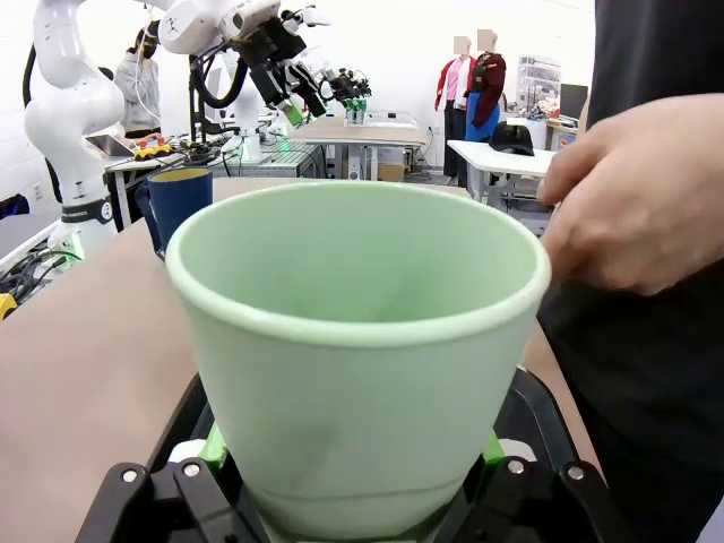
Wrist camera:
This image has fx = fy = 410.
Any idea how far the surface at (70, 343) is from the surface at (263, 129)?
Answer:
roughly 5.7 feet
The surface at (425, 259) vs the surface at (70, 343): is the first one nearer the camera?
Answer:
yep
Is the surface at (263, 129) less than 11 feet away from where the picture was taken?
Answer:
yep
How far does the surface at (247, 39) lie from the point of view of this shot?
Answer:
roughly 1.7 feet
